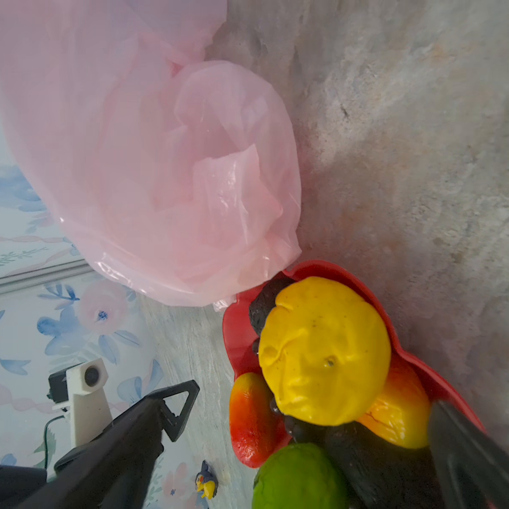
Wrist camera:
### If the camera pans right, does the plastic bag near x=151, y=136 leave the frame later or earlier than whatever is at the centre right now?
earlier

### Which vertical edge of the picture, right or left, is furthest from the plastic bag near x=151, y=136?
right

